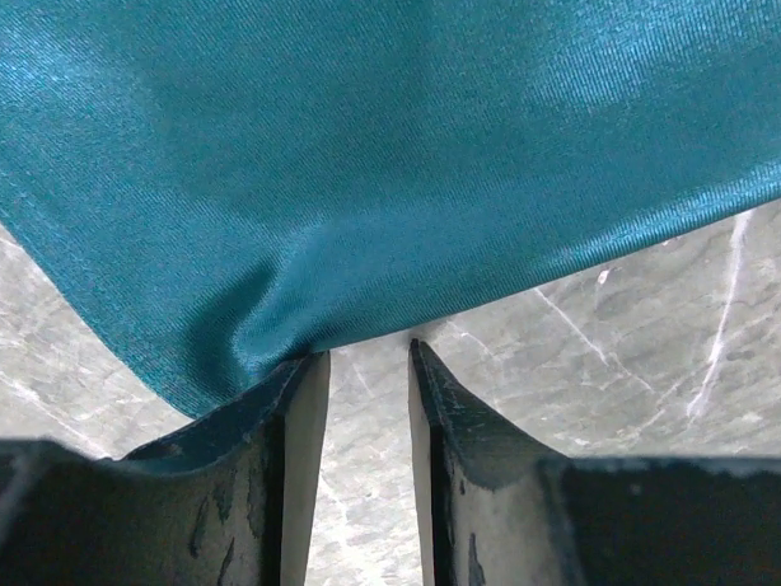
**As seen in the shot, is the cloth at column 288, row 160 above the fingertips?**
yes

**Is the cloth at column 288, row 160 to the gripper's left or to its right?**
left

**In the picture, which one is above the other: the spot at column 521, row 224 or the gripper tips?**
the spot at column 521, row 224

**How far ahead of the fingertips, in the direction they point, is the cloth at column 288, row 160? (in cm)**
0.8

